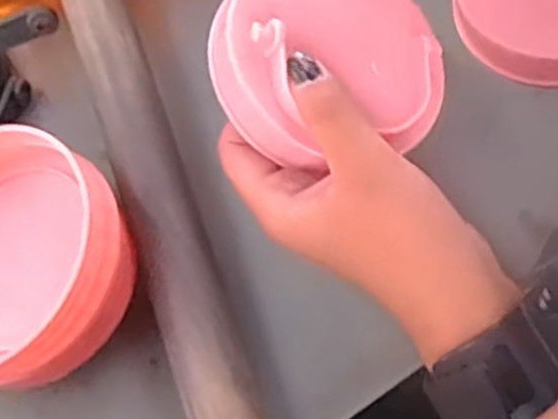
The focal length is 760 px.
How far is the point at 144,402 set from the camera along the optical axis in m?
0.328

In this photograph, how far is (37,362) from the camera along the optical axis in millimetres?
298

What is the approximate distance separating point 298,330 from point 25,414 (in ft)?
0.385

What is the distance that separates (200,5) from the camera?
40.1 centimetres

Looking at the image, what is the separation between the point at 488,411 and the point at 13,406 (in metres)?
0.199

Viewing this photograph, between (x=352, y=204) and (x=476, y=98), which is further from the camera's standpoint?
(x=476, y=98)

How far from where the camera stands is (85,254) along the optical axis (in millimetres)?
304

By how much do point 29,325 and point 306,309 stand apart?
106mm

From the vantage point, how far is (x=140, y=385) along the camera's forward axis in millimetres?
331

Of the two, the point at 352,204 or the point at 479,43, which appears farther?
the point at 479,43

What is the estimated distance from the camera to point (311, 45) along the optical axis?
0.306 meters

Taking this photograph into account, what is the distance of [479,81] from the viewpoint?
0.356 metres

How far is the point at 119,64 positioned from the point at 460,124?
0.155 m

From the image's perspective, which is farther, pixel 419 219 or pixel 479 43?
pixel 479 43

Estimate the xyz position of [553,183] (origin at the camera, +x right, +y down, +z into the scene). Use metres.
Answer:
(0.124, -0.012, 0.328)

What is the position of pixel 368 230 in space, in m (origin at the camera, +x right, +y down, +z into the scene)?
(0.033, 0.007, 0.274)

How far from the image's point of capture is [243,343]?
31.6cm

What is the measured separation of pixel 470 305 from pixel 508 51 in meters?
0.136

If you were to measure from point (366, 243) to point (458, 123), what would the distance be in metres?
0.104

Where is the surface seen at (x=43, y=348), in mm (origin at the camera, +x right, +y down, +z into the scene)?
(-83, 51, 295)

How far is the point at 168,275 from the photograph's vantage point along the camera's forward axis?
0.313 meters
